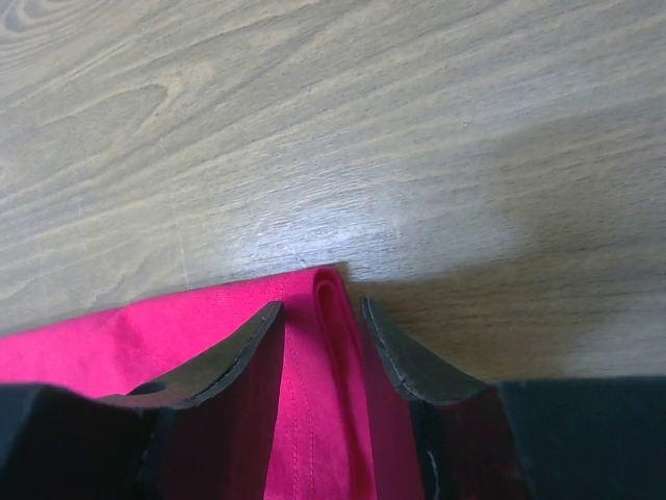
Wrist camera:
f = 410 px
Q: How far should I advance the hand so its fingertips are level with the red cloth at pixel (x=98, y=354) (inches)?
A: 0.6 inches or so.
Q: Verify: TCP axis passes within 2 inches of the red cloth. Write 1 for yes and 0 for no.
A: 0
